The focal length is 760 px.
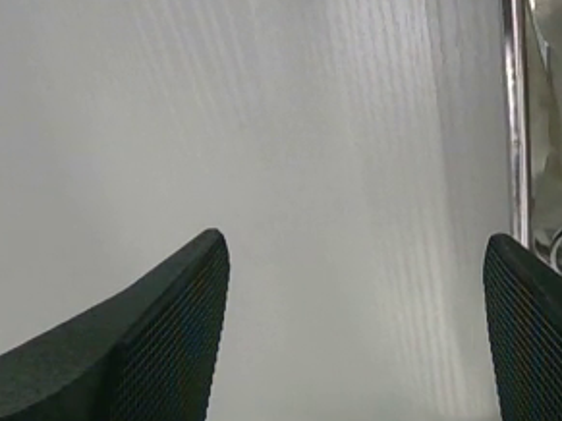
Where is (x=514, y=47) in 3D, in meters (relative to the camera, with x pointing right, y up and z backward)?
(0.057, 0.039, -0.176)

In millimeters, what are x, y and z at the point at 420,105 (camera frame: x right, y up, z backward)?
(45, 34, -238)

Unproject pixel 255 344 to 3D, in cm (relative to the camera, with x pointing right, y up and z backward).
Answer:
(-1.0, -5.4, -31.7)

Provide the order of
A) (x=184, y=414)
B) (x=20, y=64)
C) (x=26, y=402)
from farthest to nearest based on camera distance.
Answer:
(x=20, y=64) → (x=184, y=414) → (x=26, y=402)

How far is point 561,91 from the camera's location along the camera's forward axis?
0.584 feet

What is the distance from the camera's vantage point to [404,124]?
243 mm

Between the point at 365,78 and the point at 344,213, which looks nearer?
the point at 365,78

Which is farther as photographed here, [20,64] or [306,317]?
[306,317]

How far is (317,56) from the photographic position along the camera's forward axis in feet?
0.769

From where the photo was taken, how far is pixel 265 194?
270mm

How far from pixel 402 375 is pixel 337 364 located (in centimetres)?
2.7

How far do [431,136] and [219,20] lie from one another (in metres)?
0.078

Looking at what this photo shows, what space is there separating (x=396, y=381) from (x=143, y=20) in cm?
17.7

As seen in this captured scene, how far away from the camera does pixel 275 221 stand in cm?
27.7

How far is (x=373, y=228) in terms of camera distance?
0.888ft

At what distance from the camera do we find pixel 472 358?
0.301 m

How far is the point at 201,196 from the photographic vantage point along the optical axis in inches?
10.86

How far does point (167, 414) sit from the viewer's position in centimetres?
10.8

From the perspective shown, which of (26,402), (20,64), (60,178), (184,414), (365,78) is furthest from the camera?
(60,178)

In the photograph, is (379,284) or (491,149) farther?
(379,284)

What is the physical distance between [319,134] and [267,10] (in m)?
0.046

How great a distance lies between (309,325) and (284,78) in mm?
109

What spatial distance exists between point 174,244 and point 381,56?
0.111m
